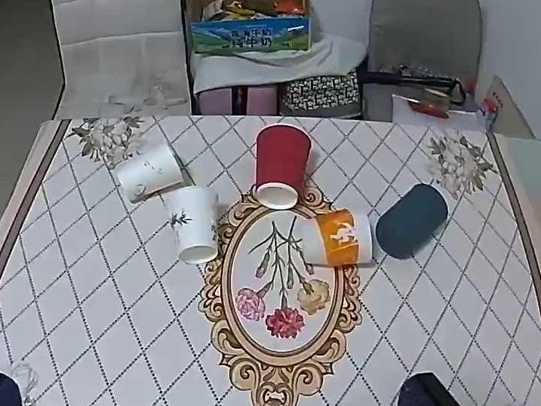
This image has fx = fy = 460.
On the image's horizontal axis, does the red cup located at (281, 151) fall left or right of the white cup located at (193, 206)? Right
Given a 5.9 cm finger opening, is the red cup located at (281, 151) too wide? Yes
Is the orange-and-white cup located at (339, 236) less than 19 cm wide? Yes
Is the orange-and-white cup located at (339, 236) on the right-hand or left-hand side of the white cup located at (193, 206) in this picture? Right
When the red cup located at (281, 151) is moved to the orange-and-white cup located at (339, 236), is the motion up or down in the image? Down
